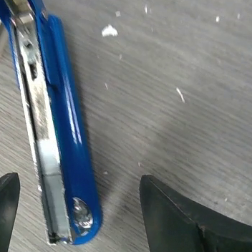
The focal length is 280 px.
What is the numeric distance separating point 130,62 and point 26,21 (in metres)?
0.071

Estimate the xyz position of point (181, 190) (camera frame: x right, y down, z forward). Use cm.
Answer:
(3.5, 4.1, 18.3)

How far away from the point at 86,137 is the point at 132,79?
0.163ft

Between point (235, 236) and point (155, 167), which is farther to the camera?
point (155, 167)

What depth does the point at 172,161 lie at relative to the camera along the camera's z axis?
0.185 m

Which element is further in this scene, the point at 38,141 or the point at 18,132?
the point at 18,132

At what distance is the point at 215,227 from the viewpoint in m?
0.079

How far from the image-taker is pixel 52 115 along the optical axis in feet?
0.530

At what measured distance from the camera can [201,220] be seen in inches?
3.41

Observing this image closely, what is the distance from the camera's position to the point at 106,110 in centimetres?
19.4

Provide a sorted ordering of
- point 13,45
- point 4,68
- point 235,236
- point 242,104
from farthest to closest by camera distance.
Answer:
point 4,68, point 242,104, point 13,45, point 235,236

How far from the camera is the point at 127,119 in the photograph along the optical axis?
0.627ft

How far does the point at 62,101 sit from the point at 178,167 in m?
0.085

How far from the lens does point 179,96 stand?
187mm

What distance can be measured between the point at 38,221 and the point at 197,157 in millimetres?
119

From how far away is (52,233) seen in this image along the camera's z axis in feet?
0.522

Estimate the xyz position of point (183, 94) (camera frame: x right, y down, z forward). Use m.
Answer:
(0.036, -0.020, 0.187)
